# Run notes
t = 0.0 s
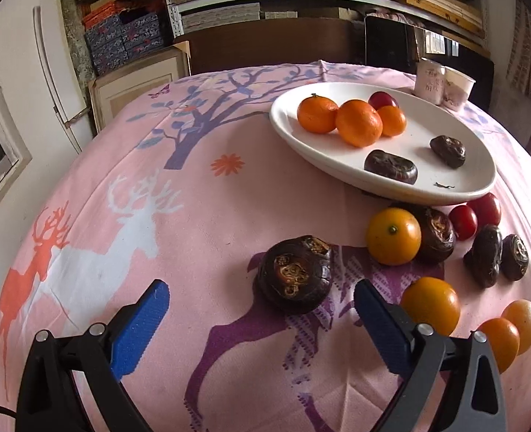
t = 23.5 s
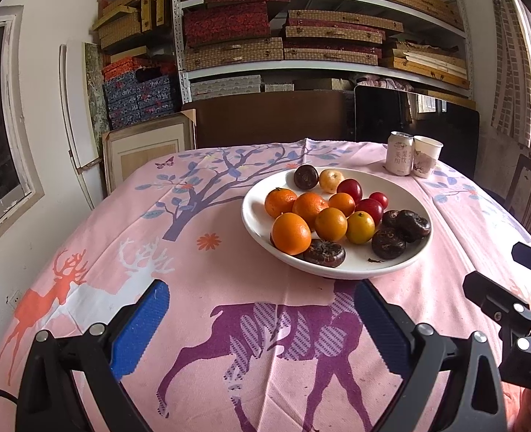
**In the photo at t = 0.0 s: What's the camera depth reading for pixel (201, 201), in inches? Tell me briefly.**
Pixel (201, 201) is at a depth of 7.3 in.

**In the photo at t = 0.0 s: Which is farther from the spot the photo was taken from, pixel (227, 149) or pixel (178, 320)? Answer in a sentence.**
Of pixel (227, 149) and pixel (178, 320), the more distant from the viewpoint is pixel (227, 149).

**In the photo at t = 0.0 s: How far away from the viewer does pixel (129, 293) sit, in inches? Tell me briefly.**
The camera is separated from pixel (129, 293) by 5.2 in.

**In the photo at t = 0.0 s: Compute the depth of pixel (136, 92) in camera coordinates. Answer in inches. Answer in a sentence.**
Relative to the camera, pixel (136, 92) sits at a depth of 36.5 in.

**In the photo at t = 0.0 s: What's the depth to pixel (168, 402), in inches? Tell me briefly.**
The camera sees pixel (168, 402) at a depth of 3.3 in.

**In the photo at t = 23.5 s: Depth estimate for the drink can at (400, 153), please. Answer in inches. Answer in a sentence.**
The estimated depth of the drink can at (400, 153) from the camera is 16.3 in.

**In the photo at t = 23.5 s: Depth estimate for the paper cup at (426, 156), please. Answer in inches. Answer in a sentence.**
In camera coordinates, the paper cup at (426, 156) has a depth of 15.4 in.

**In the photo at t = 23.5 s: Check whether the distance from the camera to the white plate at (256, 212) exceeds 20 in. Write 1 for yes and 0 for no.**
0

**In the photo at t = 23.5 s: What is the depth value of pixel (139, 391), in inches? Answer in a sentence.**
By my estimate, pixel (139, 391) is 4.8 in from the camera.

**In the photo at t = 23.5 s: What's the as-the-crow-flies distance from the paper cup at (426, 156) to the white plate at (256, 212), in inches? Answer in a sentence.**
As the crow flies, the paper cup at (426, 156) to the white plate at (256, 212) is 15.5 in.

